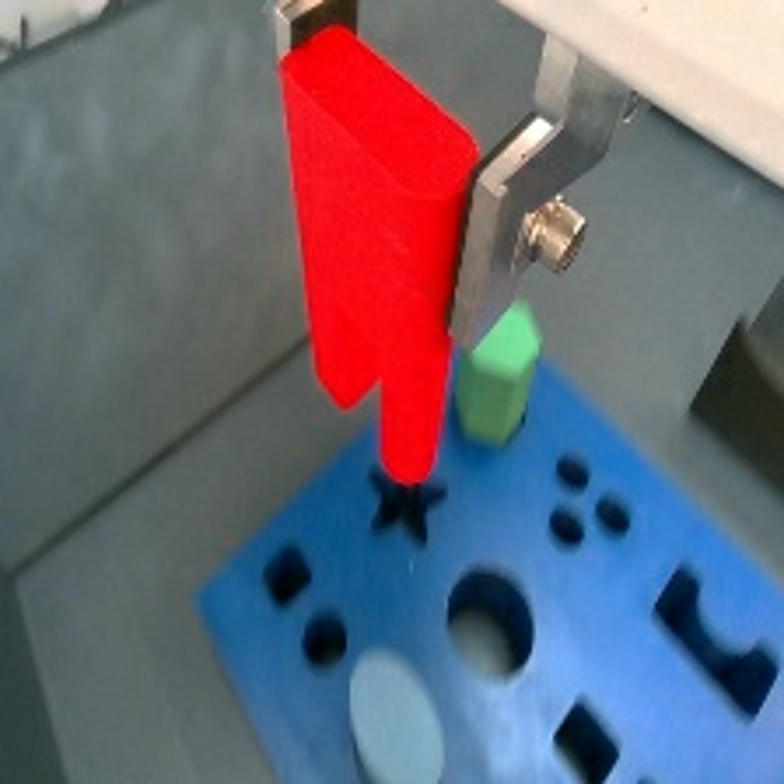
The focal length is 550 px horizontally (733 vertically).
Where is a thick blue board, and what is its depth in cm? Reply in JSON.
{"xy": [663, 708], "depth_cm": 24.9}
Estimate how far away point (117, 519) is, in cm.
36.2
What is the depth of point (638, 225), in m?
0.48
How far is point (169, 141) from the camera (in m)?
0.38
